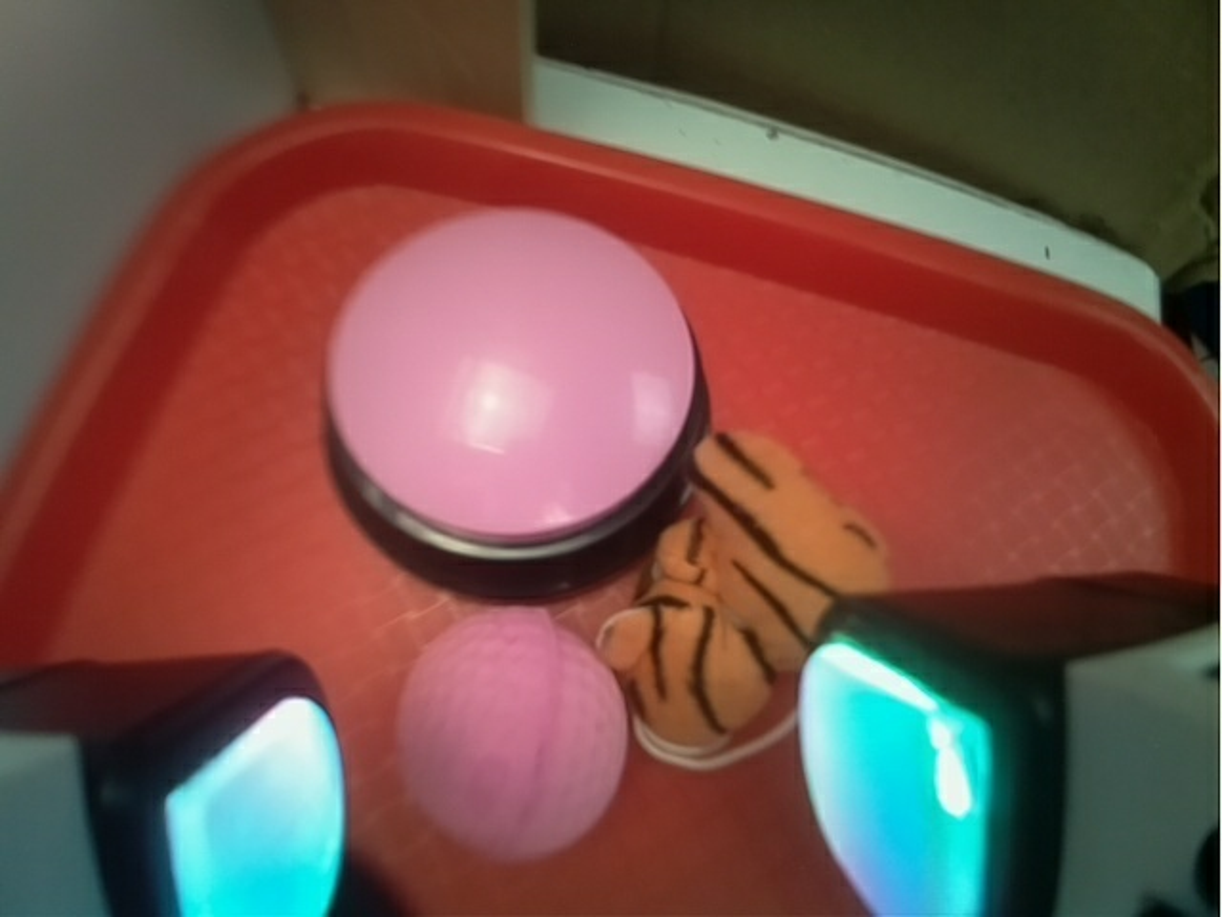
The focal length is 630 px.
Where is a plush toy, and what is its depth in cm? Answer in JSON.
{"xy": [755, 575], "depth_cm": 10.8}
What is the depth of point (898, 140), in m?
0.19
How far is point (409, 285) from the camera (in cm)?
12.4
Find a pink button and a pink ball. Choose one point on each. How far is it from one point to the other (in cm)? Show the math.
Pink button: pixel (510, 373), depth: about 11.7 cm
Pink ball: pixel (512, 730), depth: about 9.9 cm
Offset in the image plane: about 5.9 cm
Depth offset = 11.7 - 9.9 = 1.8 cm
Straight-line distance = sqrt(offset in the image plane^2 + depth offset^2) = sqrt(5.9^2 + 1.8^2) = 6.2 cm
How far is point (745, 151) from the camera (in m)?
0.19
